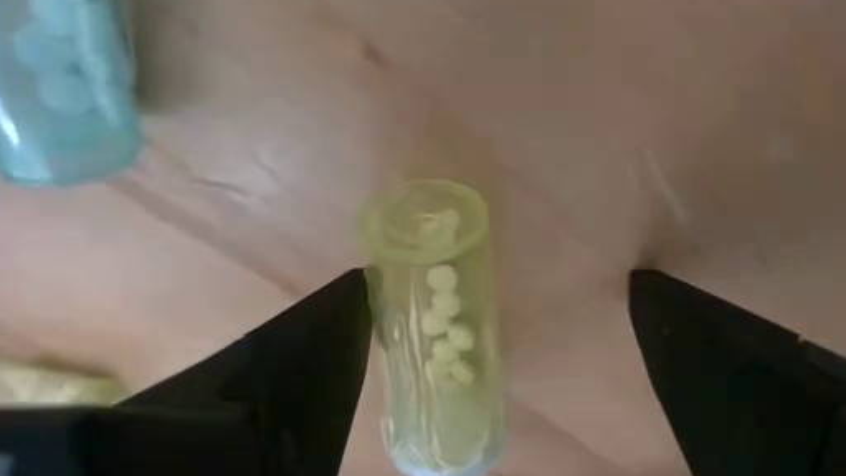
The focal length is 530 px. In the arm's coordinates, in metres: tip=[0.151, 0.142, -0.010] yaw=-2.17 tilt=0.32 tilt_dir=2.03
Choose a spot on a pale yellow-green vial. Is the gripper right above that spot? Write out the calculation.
Pale yellow-green vial: pixel (433, 333)
Going straight down, the gripper lands at: (511, 277)
Offset right in the picture ≈ -0.013 m
Offset up in the picture ≈ -0.003 m
Picture right, in the arm's axes = (cos(yaw), sin(yaw)) = (cos(-2.17), sin(-2.17)) = (-0.564, -0.826)
Picture up, in the arm's axes = (-sin(yaw), cos(yaw)) = (0.826, -0.564)
Move = offset right * picture right + offset up * picture up = -0.013 * (-0.564, -0.826) + (-0.003) * (0.826, -0.564) = (0.005, 0.012) m
Target = tip + move = (0.151, 0.142) + (0.005, 0.012) = (0.156, 0.154) m
Length of the move = sqrt(0.005^2 + 0.012^2) = 0.013 m
Lined up (within 0.02 m)? 0.013 < 0.02, so yes
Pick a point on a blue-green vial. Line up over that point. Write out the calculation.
Blue-green vial: pixel (38, 38)
Going straight down, the gripper lands at: (511, 277)
Offset right in the picture ≈ -0.065 m
Offset up in the picture ≈ 0.055 m
Picture right, in the arm's axes = (cos(yaw), sin(yaw)) = (cos(-2.17), sin(-2.17)) = (-0.564, -0.826)
Picture up, in the arm's axes = (-sin(yaw), cos(yaw)) = (0.826, -0.564)
Move = offset right * picture right + offset up * picture up = -0.065 * (-0.564, -0.826) + 0.055 * (0.826, -0.564) = (0.082, 0.023) m
Target = tip + move = (0.151, 0.142) + (0.082, 0.023) = (0.233, 0.165) m
Length of the move = sqrt(0.082^2 + 0.023^2) = 0.085 m
Already lined up (within 0.02 m)? 0.085 >= 0.02, so no
